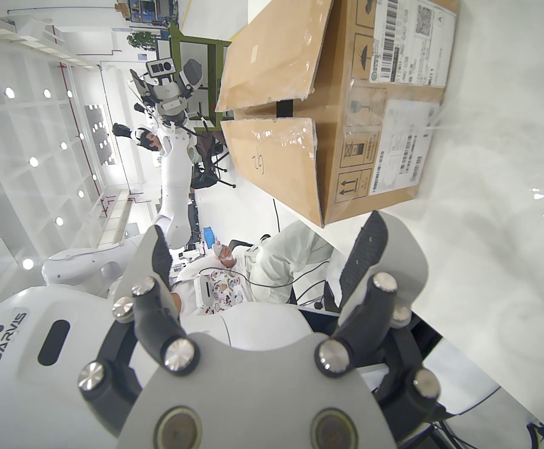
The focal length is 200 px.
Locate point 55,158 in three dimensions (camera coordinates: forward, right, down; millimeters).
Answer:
(4596, -4801, -1399)

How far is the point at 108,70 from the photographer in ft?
16.16

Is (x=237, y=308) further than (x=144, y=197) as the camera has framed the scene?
No

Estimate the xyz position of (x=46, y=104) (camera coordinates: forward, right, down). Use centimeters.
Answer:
(434.7, -489.9, -260.8)

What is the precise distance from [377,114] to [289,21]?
123mm

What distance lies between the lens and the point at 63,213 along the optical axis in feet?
15.61

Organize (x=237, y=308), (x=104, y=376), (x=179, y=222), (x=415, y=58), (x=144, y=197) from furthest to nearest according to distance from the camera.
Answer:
1. (x=144, y=197)
2. (x=179, y=222)
3. (x=237, y=308)
4. (x=415, y=58)
5. (x=104, y=376)

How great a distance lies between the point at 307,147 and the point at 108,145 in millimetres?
7030

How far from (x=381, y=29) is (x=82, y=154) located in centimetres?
724.7

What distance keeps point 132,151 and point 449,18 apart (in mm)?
6655

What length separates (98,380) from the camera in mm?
59

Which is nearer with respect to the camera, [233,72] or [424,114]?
[424,114]

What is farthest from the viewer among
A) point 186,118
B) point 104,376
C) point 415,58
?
point 186,118

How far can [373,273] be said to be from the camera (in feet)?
0.25

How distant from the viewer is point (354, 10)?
14.0cm

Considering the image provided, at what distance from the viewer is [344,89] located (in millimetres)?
167

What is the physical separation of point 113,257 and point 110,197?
21.790 feet

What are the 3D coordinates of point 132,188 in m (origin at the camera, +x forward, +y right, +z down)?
(5.867, -3.690, -0.845)

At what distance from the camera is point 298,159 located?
218mm

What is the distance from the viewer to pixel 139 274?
8.9 cm

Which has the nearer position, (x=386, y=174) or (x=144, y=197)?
(x=386, y=174)

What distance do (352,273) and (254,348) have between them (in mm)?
354

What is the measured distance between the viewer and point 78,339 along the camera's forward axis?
28.8 centimetres
